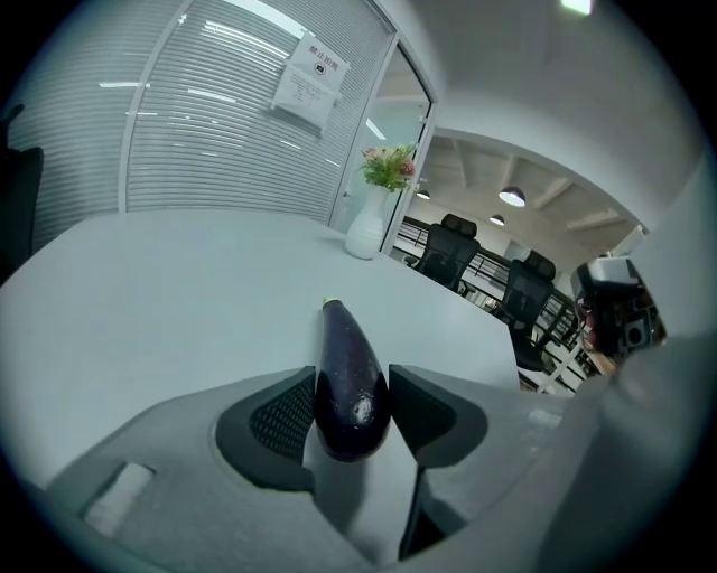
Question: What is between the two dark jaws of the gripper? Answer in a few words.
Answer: An eggplant

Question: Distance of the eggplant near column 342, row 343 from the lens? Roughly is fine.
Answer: The depth of the eggplant near column 342, row 343 is 12cm.

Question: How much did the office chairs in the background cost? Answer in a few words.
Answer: Can't tell from the photo

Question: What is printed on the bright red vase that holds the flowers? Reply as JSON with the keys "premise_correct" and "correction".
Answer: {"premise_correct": false, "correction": "The vase holding the flowers is white, not bright red."}

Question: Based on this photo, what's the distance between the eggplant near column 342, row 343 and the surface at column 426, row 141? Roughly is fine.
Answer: The direct distance between the eggplant near column 342, row 343 and the surface at column 426, row 141 works out to 230cm.

